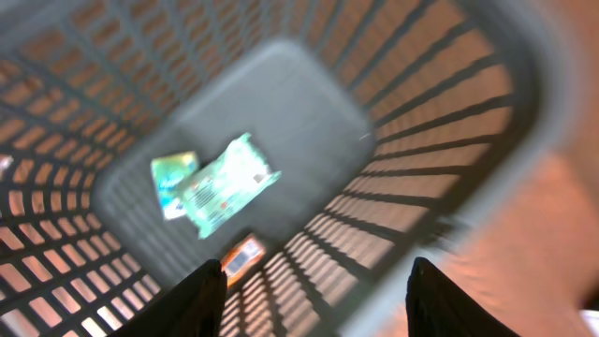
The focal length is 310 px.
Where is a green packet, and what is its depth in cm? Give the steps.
Pixel: (221, 188)
Edge pixels: (187, 215), (262, 154)
Span in pixels = √((262 - 187)² + (215 - 154)²) = 97 px
Physical span ≈ 12.1 cm
Depth = focal length × physical span / span in pixels = 310 × 12.1 / 97 = 38.7 cm
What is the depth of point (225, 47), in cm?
37.3
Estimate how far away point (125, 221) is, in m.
0.390
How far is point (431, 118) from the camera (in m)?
0.322
